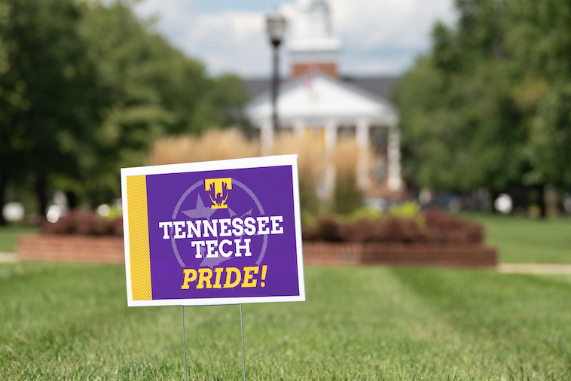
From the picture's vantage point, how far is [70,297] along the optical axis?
993 cm

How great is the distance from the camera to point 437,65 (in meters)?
44.1

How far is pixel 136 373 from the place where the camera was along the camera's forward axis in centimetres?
546

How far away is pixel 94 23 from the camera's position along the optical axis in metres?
47.6

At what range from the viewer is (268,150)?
18885mm

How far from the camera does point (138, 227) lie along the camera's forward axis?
15.5 ft

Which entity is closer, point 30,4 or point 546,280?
point 546,280

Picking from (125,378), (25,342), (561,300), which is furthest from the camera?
(561,300)

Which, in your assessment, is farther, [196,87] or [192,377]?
[196,87]

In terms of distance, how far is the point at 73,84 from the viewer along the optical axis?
39.8 metres

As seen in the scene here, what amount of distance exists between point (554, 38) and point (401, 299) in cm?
1671

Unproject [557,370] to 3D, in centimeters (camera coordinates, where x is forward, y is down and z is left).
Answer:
(601, 128, -193)

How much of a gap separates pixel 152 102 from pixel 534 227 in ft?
70.5

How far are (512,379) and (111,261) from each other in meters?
11.6

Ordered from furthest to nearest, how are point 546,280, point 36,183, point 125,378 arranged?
point 36,183 → point 546,280 → point 125,378

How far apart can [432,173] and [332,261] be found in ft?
166

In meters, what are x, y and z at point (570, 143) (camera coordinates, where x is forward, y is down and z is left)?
(26.27, -1.46, -8.86)

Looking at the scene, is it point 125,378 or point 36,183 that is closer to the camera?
point 125,378

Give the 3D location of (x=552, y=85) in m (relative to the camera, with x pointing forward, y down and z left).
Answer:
(27.85, -3.46, -8.80)

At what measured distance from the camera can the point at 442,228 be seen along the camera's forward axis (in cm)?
1616

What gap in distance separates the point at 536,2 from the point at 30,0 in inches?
917

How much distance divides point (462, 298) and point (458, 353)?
4337 millimetres

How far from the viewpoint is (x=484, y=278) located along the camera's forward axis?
43.5ft
